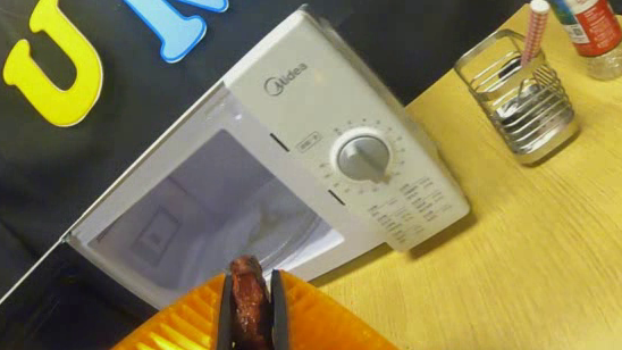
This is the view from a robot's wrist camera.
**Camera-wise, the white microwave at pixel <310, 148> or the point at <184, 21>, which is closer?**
The white microwave at pixel <310, 148>

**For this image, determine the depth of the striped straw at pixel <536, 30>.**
205 millimetres

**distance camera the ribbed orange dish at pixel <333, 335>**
104 millimetres

